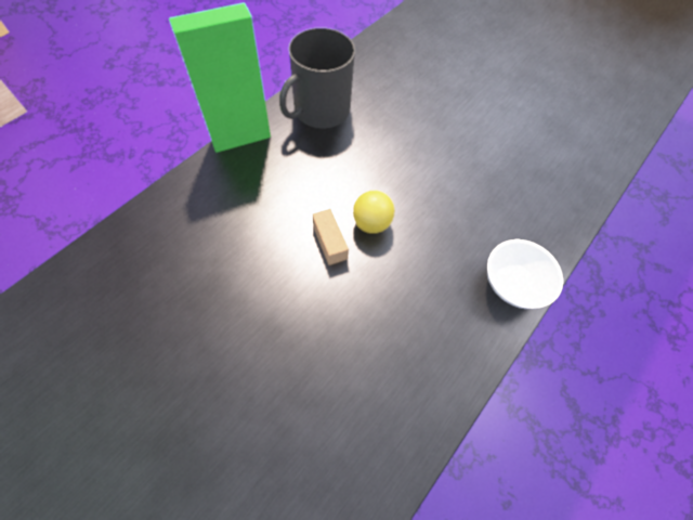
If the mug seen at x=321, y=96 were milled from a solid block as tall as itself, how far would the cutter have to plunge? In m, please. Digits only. 0.099
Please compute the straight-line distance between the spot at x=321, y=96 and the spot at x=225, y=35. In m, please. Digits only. 0.160
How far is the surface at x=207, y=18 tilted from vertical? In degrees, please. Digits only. 90
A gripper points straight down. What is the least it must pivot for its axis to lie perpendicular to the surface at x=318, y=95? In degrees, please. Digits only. 90
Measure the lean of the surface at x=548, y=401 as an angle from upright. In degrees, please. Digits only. 90
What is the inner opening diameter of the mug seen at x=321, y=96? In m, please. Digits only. 0.090
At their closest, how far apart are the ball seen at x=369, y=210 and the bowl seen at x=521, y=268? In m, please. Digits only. 0.131
